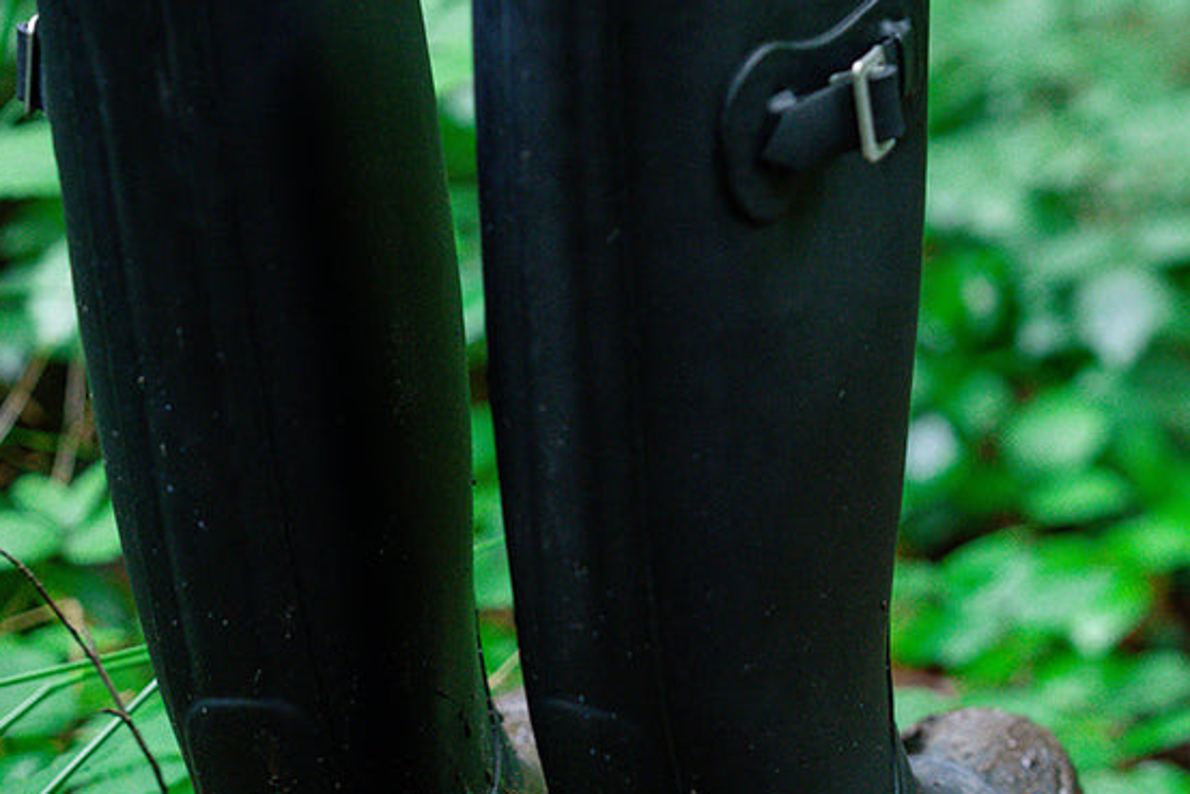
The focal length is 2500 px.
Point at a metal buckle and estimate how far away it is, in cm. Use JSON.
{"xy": [863, 97], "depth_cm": 62.8}
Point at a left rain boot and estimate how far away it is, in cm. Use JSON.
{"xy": [295, 495], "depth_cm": 66.1}
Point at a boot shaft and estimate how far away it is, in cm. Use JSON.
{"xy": [709, 338], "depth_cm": 63.5}
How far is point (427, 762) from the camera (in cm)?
71.3
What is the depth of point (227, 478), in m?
0.653
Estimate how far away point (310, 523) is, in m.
0.666
